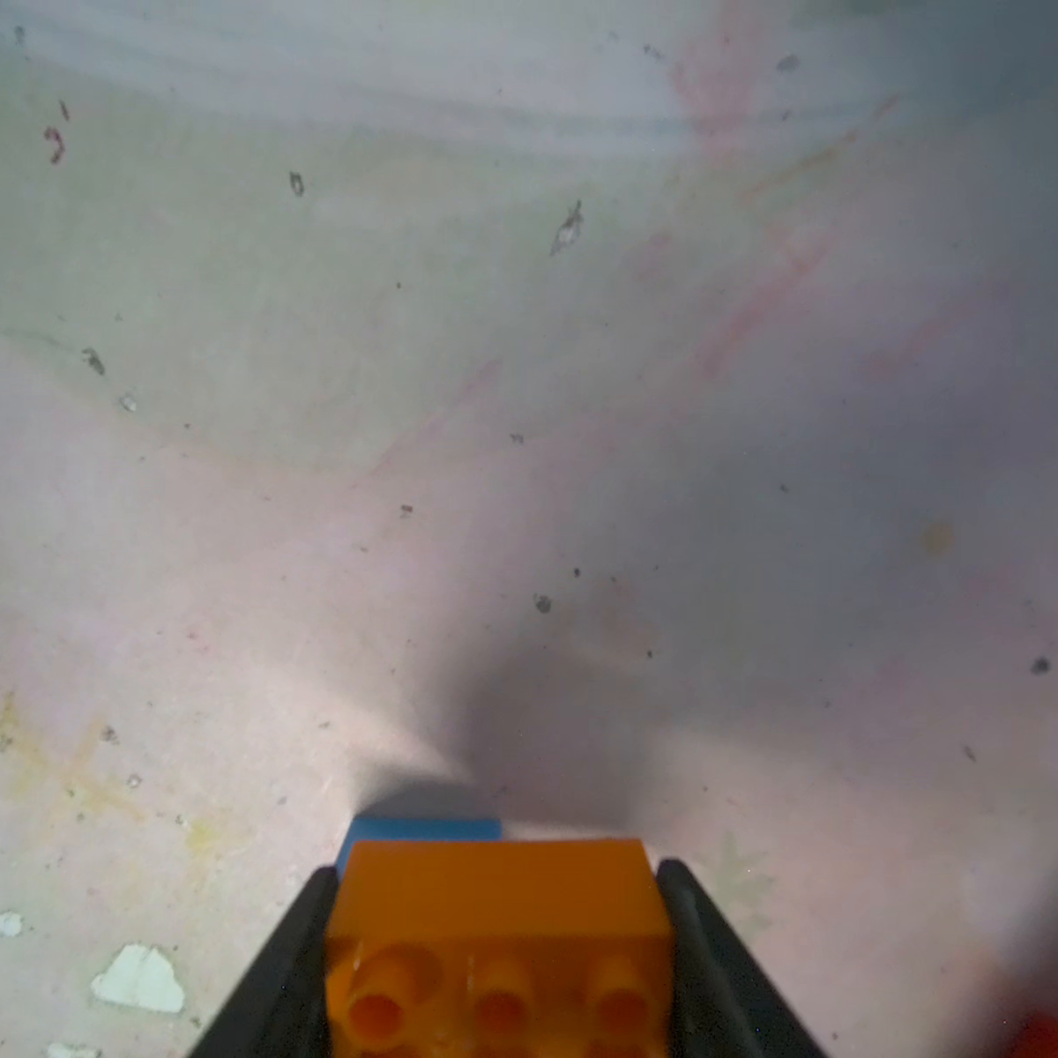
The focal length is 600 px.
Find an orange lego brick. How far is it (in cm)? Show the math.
Pixel: (502, 949)
Endpoints: (326, 949), (672, 949)
Size in pixels = 672 - 326 = 346 px
Real size ~ 4.2 cm
Distance from the camera = focal length * real size / size in pixels = 600 * 4.2 / 346 = 7.3 cm
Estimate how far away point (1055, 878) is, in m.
0.121
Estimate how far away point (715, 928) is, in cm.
7.1
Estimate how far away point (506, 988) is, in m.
0.067
